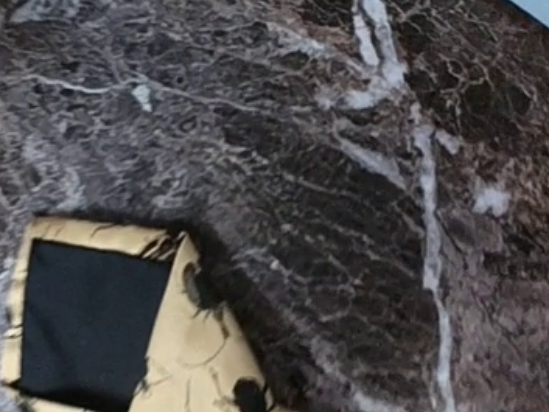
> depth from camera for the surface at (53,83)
15.8 centimeters
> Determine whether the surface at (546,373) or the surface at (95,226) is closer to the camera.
The surface at (546,373)
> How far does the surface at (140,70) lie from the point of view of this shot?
15.1 centimeters
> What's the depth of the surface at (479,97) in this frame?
12.8 centimeters
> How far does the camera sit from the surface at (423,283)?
12.8 centimeters
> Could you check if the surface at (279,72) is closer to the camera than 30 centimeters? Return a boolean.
True
